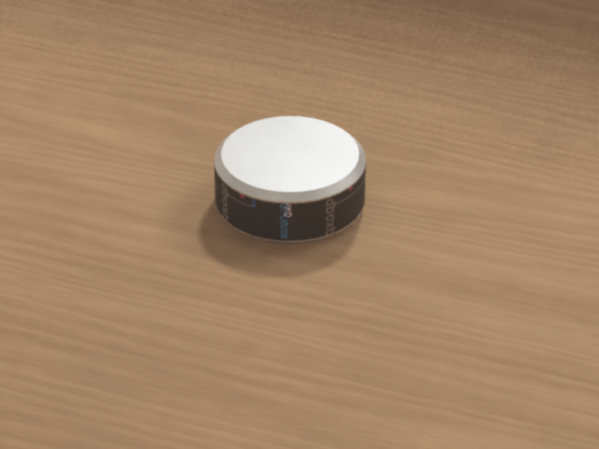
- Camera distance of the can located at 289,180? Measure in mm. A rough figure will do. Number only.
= 1146
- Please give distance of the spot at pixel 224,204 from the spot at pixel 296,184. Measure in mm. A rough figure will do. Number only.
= 46
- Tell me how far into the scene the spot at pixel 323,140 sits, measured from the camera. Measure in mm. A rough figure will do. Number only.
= 1179
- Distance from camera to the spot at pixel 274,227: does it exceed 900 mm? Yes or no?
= Yes.
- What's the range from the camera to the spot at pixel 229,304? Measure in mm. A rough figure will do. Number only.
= 1112
